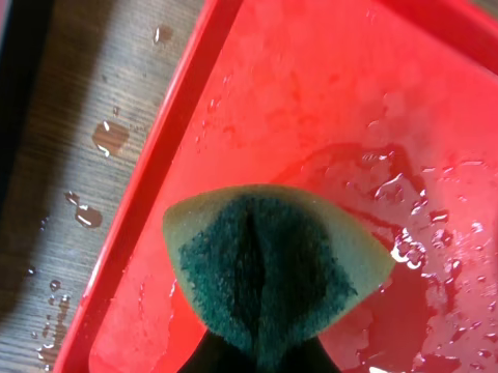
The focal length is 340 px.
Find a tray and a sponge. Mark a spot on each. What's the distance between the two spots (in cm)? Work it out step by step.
Tray: at (379, 103), depth ≈ 18.0 cm
Sponge: at (279, 262), depth ≈ 7.3 cm
Offset across the image ≈ 8.5 cm
Depth offset = 18.0 - 7.3 = 10.7 cm
Distance = √(offset across the image² + depth offset²) = √(8.5² + 10.7²) = 13.7 cm
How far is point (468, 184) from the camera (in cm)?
19.7
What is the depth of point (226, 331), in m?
0.068
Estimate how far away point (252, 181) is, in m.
0.181
